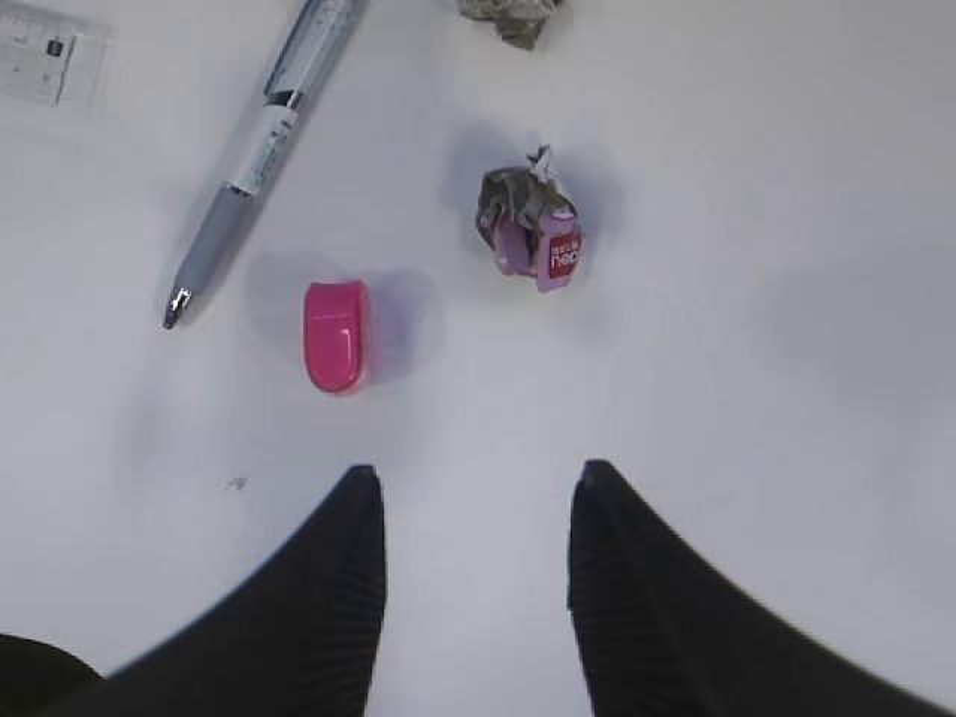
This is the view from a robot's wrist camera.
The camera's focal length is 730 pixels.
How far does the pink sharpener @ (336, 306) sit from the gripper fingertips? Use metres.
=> 0.131 metres
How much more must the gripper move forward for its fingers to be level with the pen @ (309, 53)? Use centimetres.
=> 17.9 centimetres
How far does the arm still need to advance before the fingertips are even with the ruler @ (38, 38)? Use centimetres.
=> 18.8 centimetres
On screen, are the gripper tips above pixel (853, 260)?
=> no
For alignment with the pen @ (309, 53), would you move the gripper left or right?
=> left
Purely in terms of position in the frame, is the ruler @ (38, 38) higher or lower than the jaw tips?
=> higher
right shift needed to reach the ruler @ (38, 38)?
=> no
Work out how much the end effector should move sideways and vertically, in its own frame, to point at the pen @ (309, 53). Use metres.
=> left: 0.054 metres; up: 0.055 metres
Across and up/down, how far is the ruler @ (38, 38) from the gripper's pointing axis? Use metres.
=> left: 0.152 metres; up: 0.059 metres
